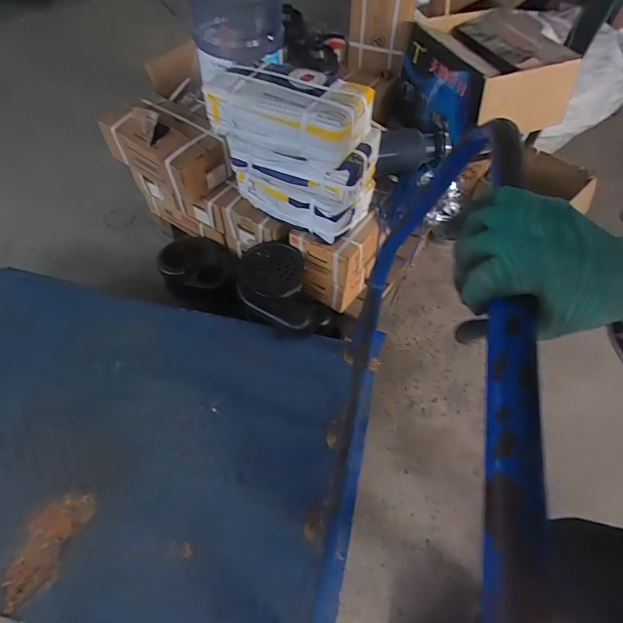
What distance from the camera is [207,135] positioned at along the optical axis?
1.16 metres

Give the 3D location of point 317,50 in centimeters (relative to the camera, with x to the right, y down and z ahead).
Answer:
(2.1, -97.4, 144.3)

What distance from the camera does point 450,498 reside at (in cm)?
107.1

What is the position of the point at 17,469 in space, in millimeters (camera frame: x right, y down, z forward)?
(-711, 382, 936)

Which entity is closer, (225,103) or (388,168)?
(225,103)

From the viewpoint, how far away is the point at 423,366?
4.319ft

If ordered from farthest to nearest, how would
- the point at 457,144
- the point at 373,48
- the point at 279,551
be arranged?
the point at 373,48
the point at 457,144
the point at 279,551

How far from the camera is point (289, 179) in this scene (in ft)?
3.39

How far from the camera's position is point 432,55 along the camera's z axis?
1185 millimetres

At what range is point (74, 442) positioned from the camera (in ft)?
3.18

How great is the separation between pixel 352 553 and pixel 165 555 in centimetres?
47.2

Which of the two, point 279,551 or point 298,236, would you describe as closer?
point 279,551

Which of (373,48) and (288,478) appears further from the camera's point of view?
(373,48)

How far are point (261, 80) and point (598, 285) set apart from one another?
91.7 centimetres

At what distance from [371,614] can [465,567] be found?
0.875 ft

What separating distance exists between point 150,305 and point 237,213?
14.70 inches

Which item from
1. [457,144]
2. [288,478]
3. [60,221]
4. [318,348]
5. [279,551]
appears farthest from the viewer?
[60,221]

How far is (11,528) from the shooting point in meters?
0.86

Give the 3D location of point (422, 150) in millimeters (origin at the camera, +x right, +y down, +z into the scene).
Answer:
(346, -501, 1205)

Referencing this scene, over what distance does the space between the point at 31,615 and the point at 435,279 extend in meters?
1.47

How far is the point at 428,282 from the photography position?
4.954ft

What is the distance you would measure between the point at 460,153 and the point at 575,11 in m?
1.44

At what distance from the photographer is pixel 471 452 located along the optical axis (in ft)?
3.78
